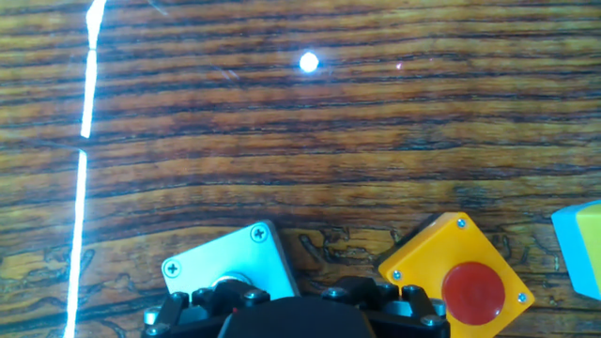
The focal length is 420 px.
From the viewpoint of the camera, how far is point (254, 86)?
37.5cm

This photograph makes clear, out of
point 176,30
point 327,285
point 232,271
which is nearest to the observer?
point 232,271

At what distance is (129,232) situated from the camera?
1.187 ft

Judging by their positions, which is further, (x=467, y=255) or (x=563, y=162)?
(x=563, y=162)

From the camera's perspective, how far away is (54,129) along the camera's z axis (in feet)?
1.218

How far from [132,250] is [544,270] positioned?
34.6cm

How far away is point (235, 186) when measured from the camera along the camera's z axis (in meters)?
0.366

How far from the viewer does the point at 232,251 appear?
10.91 inches

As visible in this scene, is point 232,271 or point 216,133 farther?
point 216,133

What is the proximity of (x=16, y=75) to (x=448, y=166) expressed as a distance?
0.388 meters

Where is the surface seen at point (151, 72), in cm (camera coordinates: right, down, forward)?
(-13.4, -8.2, 37.7)

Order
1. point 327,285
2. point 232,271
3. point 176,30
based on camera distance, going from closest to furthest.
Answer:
1. point 232,271
2. point 327,285
3. point 176,30

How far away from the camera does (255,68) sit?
377 millimetres

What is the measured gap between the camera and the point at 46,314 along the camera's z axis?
13.95 inches

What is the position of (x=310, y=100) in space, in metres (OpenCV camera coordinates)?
(0.006, -0.057, 0.374)

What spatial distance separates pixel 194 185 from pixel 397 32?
224mm

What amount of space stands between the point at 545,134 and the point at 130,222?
365mm

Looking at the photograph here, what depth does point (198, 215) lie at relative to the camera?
1.192 ft

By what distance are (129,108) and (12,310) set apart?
7.66 inches

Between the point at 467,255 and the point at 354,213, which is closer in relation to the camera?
the point at 467,255

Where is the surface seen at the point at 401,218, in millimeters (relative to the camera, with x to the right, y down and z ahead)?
(84, 45, 362)

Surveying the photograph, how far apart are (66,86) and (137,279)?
0.180 metres

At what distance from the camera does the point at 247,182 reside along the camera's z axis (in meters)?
0.366
